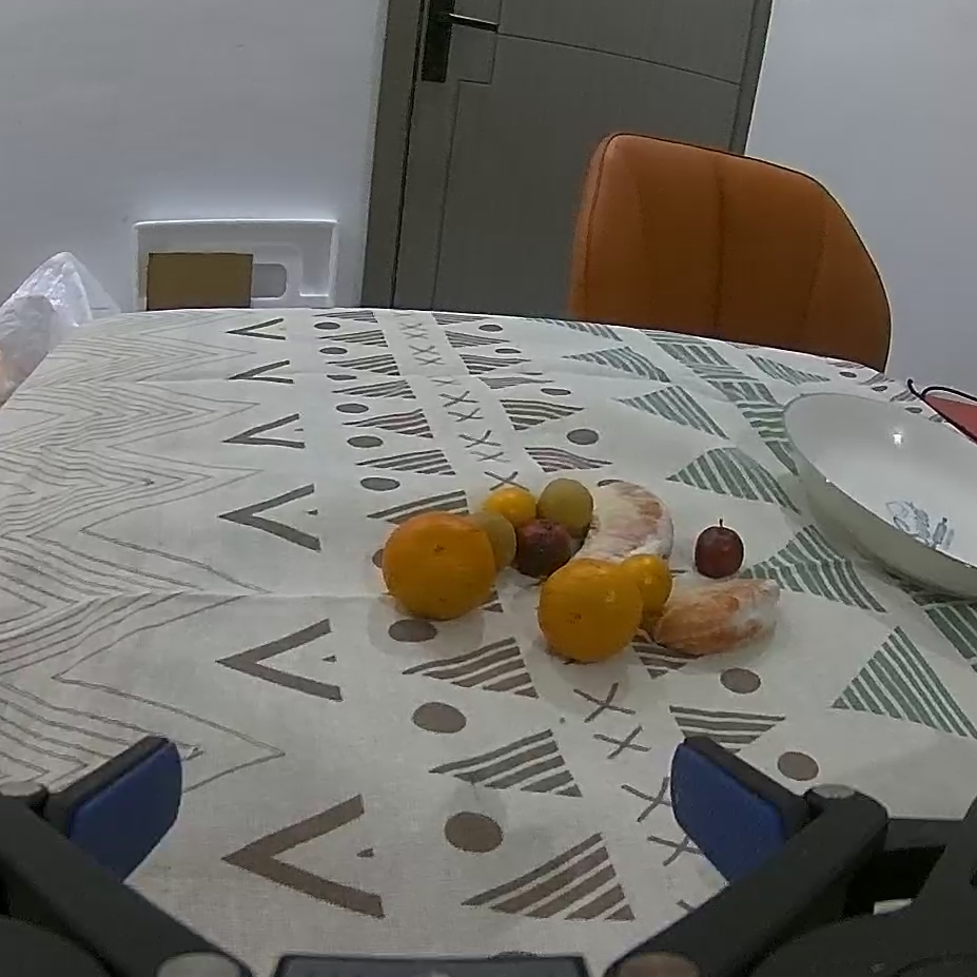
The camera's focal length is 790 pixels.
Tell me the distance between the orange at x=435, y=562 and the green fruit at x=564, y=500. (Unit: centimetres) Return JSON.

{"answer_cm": 9.4}

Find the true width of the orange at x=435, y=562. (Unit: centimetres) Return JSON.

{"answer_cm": 4.4}

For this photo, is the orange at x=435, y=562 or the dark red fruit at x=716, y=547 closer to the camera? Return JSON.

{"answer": "orange"}

